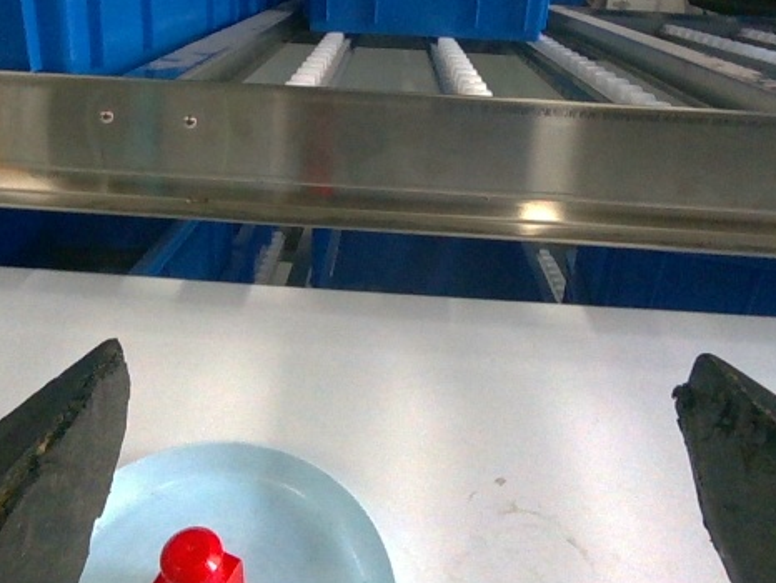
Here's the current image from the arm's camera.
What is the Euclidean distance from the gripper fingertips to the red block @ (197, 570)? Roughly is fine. About 22 centimeters
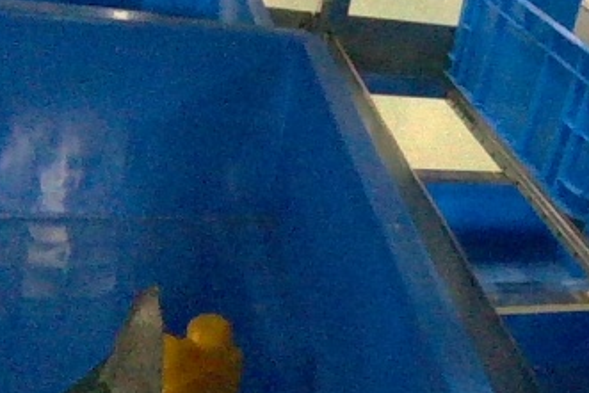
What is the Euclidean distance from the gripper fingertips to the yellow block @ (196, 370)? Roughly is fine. About 35 centimeters
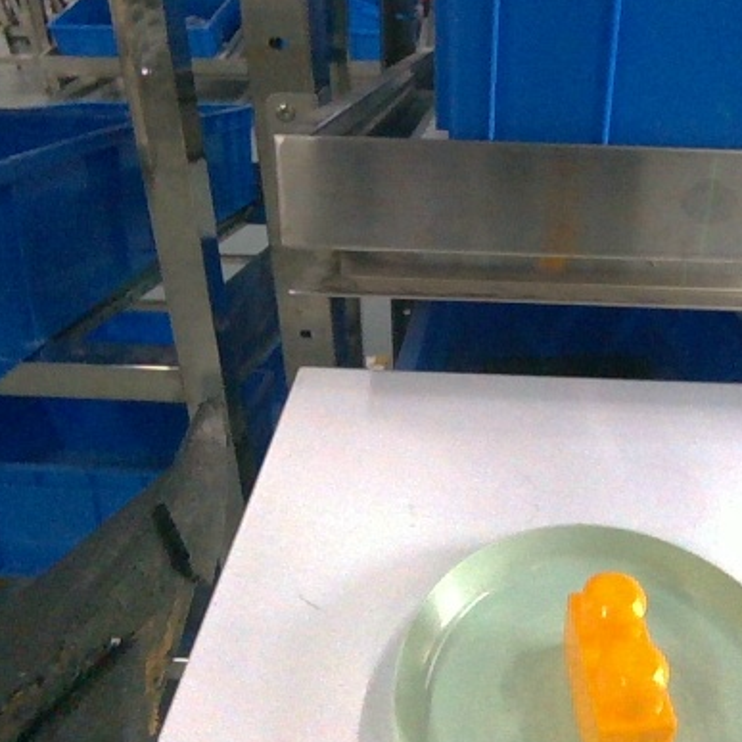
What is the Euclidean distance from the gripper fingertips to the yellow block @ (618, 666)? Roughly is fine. About 23 centimeters
